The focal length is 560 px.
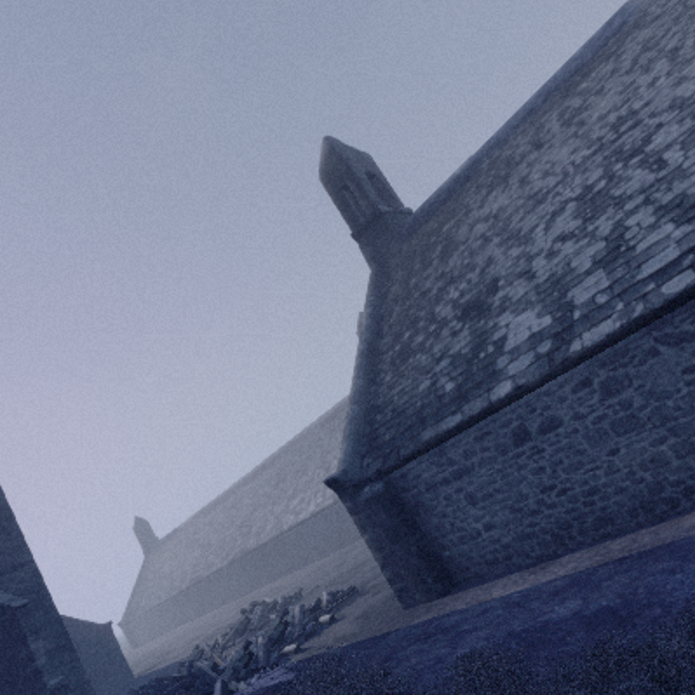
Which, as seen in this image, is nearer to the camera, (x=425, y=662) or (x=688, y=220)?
(x=425, y=662)

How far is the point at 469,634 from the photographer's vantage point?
8.18 metres

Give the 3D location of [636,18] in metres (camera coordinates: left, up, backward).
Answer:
(-6.20, 7.00, -13.52)

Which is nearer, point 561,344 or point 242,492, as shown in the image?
point 561,344

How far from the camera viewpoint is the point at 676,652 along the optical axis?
425 cm

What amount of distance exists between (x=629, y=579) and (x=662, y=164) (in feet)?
22.1

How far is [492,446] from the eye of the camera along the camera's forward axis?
10.3 meters

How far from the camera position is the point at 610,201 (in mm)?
10525

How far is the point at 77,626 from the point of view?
26.8 meters

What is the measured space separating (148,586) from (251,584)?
2098cm

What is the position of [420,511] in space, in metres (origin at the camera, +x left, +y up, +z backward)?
(-1.52, -3.46, -11.45)

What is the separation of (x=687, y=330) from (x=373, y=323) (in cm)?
851

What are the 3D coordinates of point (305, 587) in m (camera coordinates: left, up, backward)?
(1.99, -11.49, -25.27)

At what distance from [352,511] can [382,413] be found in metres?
2.35

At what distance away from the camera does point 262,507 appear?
43.0 meters

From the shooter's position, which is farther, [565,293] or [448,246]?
[448,246]

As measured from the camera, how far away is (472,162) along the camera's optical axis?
16.4 m

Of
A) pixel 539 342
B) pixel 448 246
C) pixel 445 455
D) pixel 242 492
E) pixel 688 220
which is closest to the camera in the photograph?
pixel 688 220

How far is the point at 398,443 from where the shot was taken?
38.5ft

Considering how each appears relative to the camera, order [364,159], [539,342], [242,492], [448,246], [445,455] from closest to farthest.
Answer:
[539,342] < [445,455] < [448,246] < [364,159] < [242,492]

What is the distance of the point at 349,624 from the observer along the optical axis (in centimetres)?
1310

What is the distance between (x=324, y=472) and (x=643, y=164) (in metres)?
30.4

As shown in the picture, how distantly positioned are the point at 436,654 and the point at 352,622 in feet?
18.2
